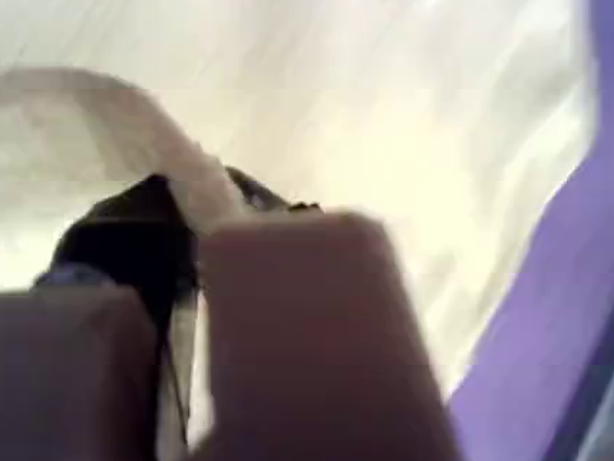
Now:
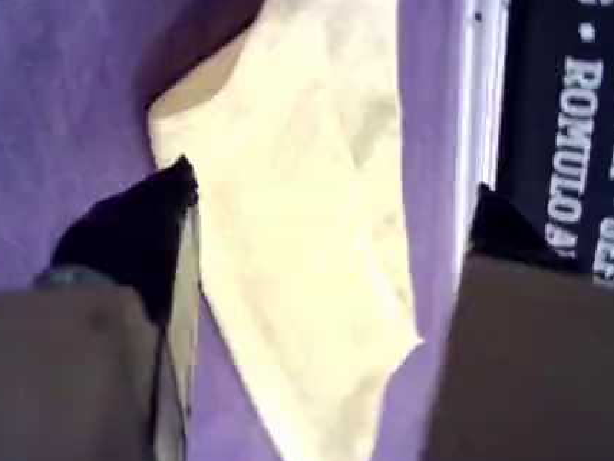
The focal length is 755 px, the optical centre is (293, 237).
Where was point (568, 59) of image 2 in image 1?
out of view
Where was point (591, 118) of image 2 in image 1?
out of view
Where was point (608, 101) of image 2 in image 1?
out of view
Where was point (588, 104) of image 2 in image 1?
out of view
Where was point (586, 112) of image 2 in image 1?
out of view
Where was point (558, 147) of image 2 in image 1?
out of view
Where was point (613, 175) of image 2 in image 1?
out of view
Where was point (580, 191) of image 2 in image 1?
out of view
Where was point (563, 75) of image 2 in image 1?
out of view
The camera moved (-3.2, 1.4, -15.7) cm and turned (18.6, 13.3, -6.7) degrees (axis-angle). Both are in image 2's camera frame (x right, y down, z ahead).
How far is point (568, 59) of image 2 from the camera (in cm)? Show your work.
Match in image 1: out of view, so can't triangulate
Depth by eye ≈ 55.6 cm
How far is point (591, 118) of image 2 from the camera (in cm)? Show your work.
Match in image 1: out of view, so can't triangulate
Depth by eye ≈ 57.5 cm
